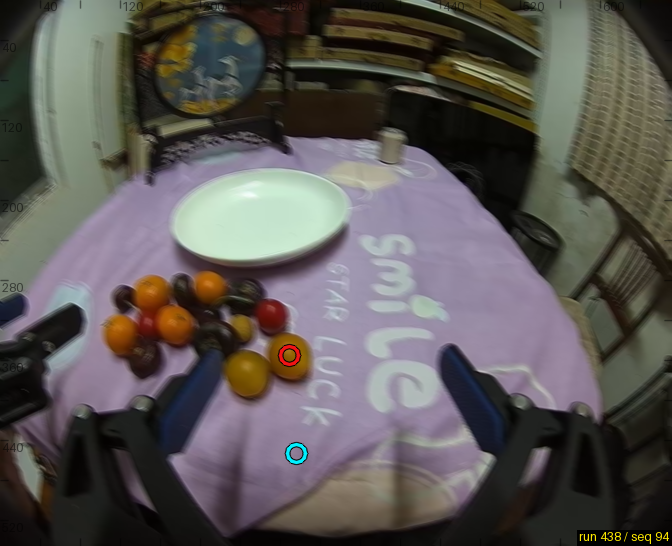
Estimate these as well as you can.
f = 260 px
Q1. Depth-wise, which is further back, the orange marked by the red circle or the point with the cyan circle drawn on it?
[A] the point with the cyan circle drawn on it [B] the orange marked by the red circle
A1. B

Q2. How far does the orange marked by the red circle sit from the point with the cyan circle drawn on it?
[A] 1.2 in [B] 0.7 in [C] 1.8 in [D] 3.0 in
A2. D

